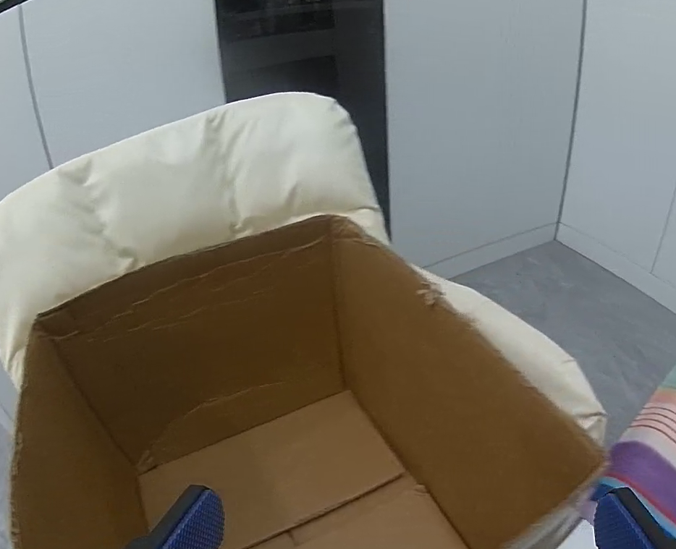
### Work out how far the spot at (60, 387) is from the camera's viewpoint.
About 0.297 m.

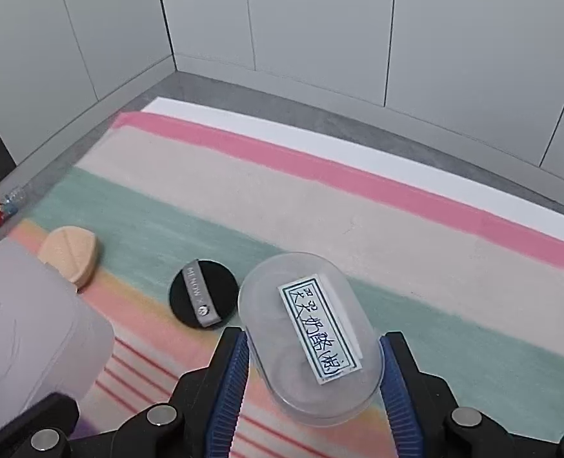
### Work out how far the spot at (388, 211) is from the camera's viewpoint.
About 0.337 m.

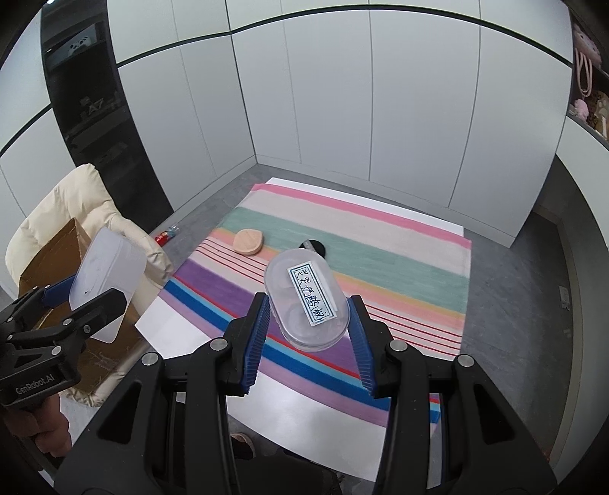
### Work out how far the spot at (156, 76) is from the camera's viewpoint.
About 0.826 m.

